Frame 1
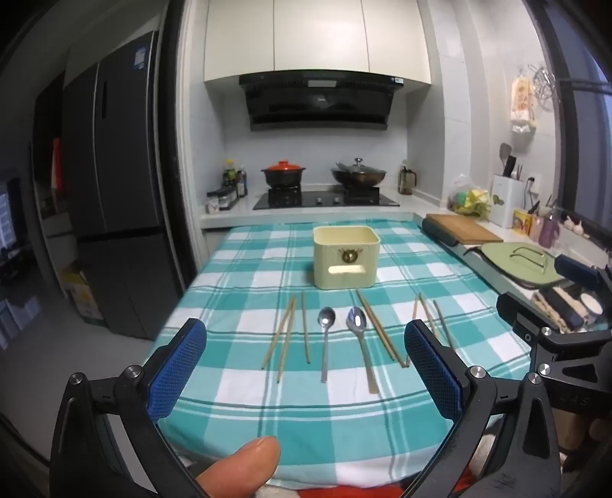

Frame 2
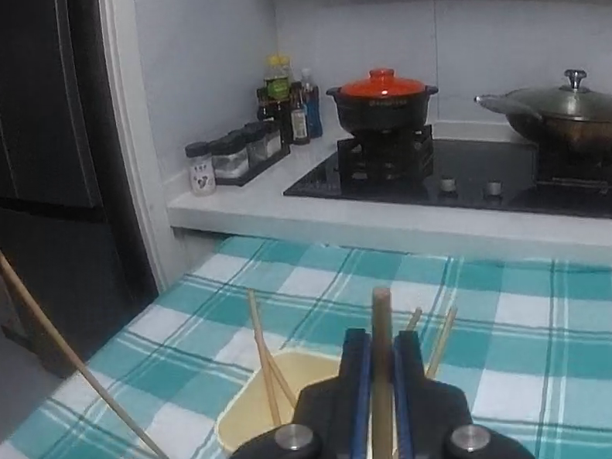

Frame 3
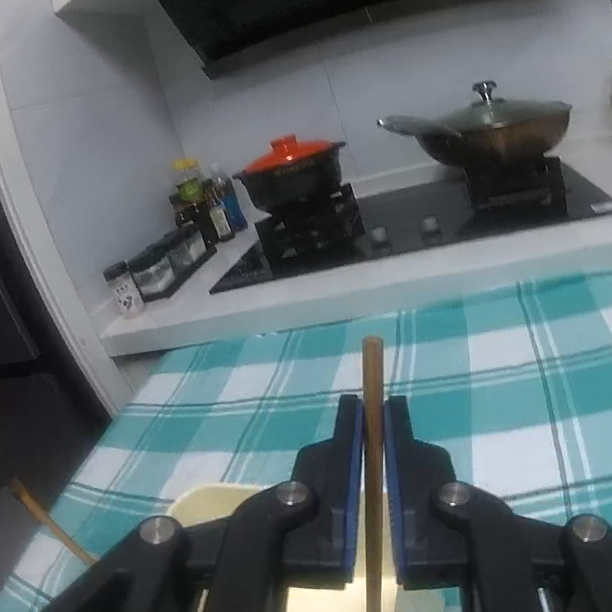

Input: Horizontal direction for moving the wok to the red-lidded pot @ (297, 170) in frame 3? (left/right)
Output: Left
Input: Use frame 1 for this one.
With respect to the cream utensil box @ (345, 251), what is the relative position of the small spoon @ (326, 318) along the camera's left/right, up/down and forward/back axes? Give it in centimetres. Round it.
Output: 5 centimeters left, then 14 centimeters down, then 7 centimeters back
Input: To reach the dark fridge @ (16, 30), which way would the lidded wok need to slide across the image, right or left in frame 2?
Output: Left
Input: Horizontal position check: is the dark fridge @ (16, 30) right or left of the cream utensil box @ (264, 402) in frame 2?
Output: Left
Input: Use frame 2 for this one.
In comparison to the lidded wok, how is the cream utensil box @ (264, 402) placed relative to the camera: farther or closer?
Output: Closer
